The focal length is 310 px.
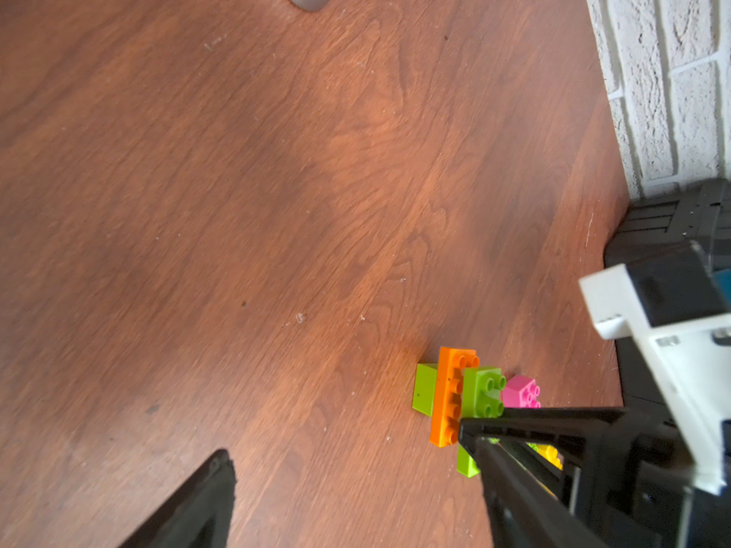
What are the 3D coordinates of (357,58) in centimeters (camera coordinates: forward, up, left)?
(19.7, 12.7, 0.5)

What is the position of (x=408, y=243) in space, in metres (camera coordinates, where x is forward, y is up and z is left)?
(0.227, 0.020, -0.031)

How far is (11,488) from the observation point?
4.21 inches

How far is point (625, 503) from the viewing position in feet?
0.45

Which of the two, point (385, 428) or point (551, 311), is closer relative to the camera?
point (385, 428)

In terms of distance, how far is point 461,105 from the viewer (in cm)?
26.2

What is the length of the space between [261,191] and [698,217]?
59.7 centimetres

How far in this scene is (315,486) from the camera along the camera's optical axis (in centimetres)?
18.4

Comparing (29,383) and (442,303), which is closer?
(29,383)

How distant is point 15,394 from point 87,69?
118 mm

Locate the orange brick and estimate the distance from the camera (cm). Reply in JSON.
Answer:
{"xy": [448, 397], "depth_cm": 21.3}

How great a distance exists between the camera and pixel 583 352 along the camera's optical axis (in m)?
0.44

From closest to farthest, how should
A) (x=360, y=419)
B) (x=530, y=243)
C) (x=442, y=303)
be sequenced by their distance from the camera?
(x=360, y=419) < (x=442, y=303) < (x=530, y=243)

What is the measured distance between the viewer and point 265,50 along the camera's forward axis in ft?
0.53

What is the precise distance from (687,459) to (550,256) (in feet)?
0.89

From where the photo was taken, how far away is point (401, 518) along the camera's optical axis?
22.8cm

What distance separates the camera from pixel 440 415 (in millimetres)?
212

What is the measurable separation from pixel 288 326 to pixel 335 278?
0.129 feet
